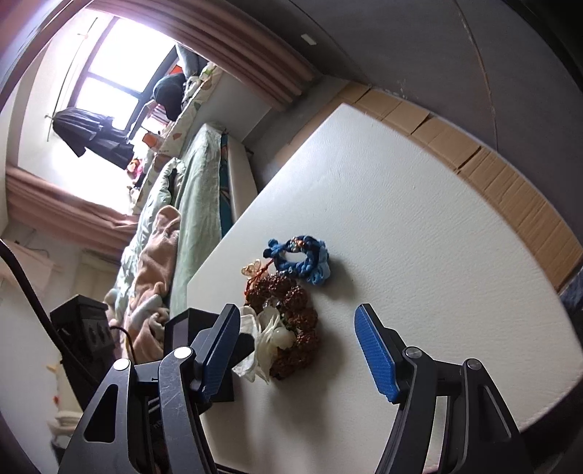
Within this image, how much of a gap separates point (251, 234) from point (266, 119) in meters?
1.59

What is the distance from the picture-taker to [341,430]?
0.12 meters

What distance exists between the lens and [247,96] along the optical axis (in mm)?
1349

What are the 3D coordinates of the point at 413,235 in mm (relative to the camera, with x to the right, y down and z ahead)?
(83, -11, 142)

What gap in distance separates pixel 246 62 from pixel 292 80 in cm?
35.2

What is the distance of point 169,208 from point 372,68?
99.8cm

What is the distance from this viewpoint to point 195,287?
398 mm

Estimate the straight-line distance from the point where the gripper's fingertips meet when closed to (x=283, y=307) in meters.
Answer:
0.05

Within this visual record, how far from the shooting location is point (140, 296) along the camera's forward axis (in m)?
0.52

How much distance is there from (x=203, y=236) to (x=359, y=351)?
21.43 inches

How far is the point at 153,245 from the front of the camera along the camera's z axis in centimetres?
57.6

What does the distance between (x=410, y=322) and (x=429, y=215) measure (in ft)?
0.24

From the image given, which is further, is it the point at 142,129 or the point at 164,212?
the point at 142,129

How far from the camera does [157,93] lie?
130.8 cm

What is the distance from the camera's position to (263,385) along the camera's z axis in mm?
199

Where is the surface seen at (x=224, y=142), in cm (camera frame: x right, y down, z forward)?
(-44.8, -68.7, 126.2)

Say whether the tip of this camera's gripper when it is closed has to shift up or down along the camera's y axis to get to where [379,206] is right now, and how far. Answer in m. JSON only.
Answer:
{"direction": "up", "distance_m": 0.072}

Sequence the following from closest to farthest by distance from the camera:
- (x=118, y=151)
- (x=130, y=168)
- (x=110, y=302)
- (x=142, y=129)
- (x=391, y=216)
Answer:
(x=391, y=216) < (x=110, y=302) < (x=142, y=129) < (x=118, y=151) < (x=130, y=168)

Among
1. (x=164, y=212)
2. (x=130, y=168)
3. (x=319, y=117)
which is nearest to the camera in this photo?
(x=164, y=212)

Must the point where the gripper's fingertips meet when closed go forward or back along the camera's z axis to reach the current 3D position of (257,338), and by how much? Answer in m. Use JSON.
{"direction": "forward", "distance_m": 0.036}

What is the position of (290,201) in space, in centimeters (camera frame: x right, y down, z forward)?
(-0.6, -5.9, 26.3)

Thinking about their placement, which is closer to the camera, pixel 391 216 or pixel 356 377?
pixel 356 377

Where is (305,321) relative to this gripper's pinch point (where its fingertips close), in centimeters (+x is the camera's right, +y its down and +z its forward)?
(0.7, 1.7, 3.6)

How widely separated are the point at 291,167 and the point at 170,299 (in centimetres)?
45.5

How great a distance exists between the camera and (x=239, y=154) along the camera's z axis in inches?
51.42

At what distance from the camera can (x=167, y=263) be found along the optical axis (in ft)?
1.80

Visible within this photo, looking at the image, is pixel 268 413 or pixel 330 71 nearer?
pixel 268 413
